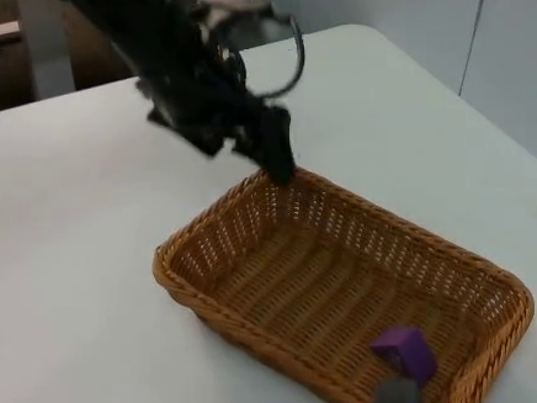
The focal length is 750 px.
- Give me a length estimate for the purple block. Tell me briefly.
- Somewhere around 5.4 cm.
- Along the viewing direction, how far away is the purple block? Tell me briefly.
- That's 63.1 cm.
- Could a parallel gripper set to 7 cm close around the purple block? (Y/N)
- Y
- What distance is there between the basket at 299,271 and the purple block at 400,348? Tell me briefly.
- They're about 14.4 cm apart.
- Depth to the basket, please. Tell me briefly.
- The depth is 72.4 cm.
